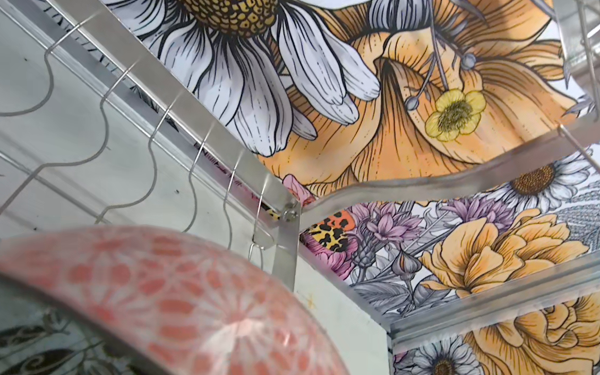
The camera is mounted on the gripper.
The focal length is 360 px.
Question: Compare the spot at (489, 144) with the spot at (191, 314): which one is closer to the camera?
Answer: Going with the spot at (191, 314).

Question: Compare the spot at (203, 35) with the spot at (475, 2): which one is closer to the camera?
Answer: Going with the spot at (475, 2).

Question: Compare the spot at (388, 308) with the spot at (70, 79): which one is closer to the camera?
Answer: Going with the spot at (70, 79).

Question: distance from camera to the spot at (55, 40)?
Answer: Maybe 0.322 m.

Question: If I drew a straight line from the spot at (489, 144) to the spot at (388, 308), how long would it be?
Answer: Roughly 0.346 m in a straight line.

